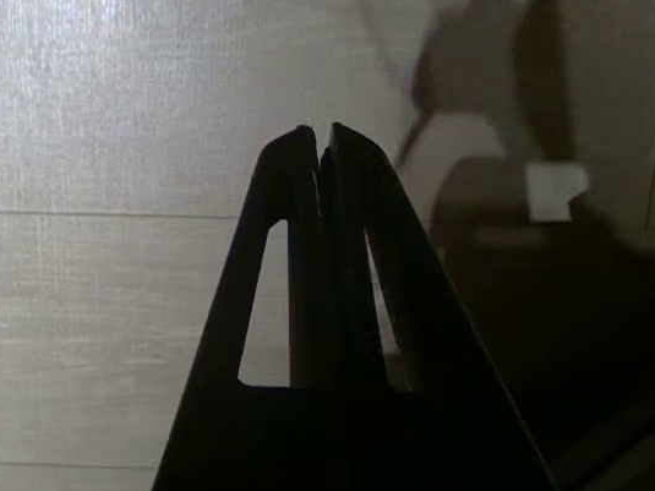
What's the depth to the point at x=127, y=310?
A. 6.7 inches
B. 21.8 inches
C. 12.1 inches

B.

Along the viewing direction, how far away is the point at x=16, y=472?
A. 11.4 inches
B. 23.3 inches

B.

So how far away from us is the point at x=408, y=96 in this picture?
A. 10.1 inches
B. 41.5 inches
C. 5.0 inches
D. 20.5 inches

D.

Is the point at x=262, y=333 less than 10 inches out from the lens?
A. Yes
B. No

B.

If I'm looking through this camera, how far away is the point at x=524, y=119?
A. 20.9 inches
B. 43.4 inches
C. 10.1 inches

A.

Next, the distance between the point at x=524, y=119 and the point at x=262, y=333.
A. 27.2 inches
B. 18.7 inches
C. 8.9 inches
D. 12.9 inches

C.

